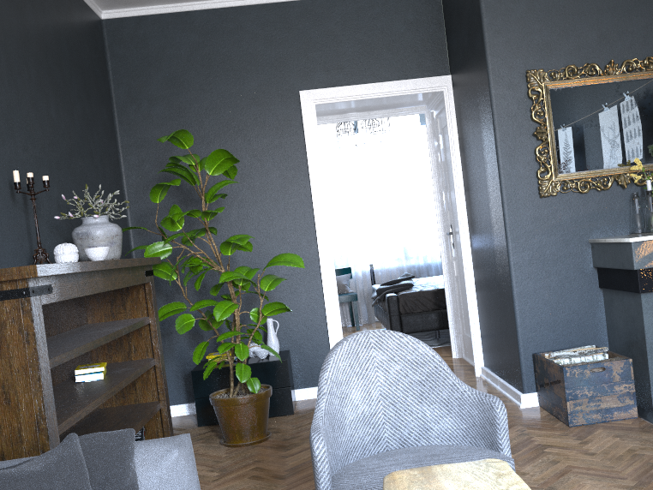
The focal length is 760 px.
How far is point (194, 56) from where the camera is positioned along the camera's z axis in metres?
5.68

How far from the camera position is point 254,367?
5149 mm

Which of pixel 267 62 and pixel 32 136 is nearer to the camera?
pixel 32 136

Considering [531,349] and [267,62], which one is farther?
[267,62]

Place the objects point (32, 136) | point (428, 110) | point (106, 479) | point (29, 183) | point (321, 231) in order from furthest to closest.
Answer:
point (428, 110) → point (321, 231) → point (32, 136) → point (29, 183) → point (106, 479)

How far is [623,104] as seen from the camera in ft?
15.0

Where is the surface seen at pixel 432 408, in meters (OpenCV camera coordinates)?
(0.36, 0.56, 2.56)

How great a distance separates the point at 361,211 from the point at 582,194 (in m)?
5.79

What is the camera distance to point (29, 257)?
12.0 feet

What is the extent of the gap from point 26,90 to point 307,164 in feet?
7.36

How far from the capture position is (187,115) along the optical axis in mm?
5675

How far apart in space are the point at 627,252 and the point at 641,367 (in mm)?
660

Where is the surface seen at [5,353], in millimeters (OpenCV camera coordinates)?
(-1020, 346, 2468)

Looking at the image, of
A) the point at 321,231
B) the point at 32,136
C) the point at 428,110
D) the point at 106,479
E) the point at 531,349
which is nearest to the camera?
the point at 106,479

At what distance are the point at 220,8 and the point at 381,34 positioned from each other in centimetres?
120

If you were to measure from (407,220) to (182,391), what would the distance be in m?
5.26

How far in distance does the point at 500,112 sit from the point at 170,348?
2.92 meters

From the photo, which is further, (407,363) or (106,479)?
(407,363)

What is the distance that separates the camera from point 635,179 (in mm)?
4541

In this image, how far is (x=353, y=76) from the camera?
5.70 metres

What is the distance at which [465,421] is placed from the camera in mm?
2500

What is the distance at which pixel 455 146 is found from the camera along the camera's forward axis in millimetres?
5668

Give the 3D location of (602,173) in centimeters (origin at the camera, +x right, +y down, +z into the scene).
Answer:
(168, -43, 454)
